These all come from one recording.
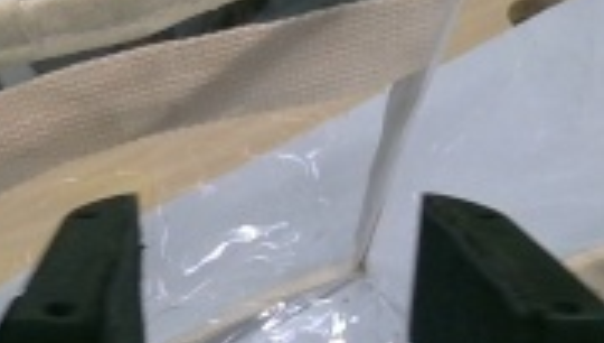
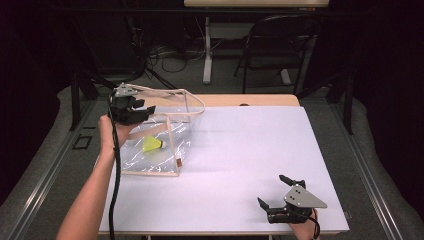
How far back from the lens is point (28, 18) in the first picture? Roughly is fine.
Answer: 13 centimeters.
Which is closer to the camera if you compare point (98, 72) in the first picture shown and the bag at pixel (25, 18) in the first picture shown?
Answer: The bag at pixel (25, 18) in the first picture shown.
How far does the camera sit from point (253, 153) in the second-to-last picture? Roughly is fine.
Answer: 39 centimeters.
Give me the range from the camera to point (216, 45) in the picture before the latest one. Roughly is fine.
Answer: 19 centimeters.
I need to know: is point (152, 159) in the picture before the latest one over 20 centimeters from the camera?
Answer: Yes.
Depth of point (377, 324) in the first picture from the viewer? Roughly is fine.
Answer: 31 centimeters.
